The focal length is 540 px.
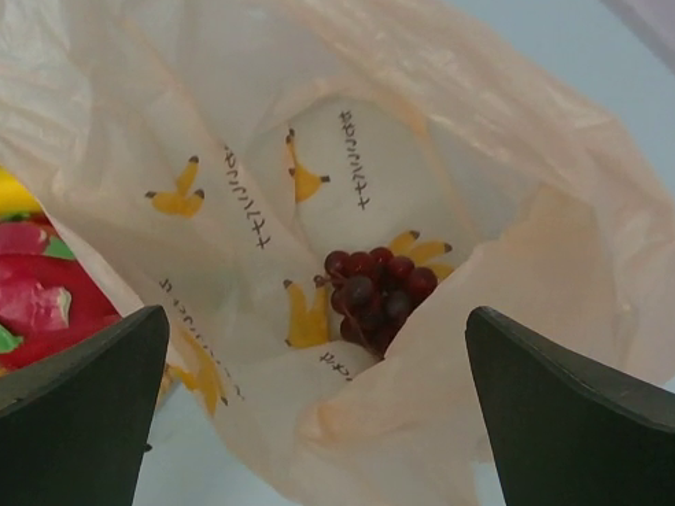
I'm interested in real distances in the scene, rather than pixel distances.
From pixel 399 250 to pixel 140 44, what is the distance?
23.4 centimetres

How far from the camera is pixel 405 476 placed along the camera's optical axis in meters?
0.25

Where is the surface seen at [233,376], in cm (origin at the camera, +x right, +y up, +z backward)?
(-6.1, -7.3, -31.4)

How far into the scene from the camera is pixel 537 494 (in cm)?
10.3

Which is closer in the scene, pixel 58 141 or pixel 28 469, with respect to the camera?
pixel 28 469

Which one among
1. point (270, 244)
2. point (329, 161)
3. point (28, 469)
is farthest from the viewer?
point (329, 161)

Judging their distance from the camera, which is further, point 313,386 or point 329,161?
point 329,161

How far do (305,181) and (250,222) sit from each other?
0.283 feet

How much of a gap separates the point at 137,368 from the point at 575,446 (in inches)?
3.65

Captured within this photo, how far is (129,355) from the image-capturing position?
0.386 feet

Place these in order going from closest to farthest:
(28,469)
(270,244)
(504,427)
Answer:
(28,469) → (504,427) → (270,244)

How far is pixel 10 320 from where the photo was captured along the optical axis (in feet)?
0.93

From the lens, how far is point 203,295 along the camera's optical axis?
32.9 centimetres

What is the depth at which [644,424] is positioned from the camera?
70mm

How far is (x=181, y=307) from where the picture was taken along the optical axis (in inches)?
12.24

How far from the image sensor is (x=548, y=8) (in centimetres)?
48.6

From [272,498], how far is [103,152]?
0.26 meters

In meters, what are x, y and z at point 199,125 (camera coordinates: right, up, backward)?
(-0.082, 0.076, -0.315)

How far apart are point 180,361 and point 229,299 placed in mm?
80

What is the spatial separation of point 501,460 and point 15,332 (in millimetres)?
266

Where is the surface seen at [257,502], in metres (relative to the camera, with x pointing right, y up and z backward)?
(-0.056, -0.173, -0.367)

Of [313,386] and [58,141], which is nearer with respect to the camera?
[58,141]

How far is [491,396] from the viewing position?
131mm
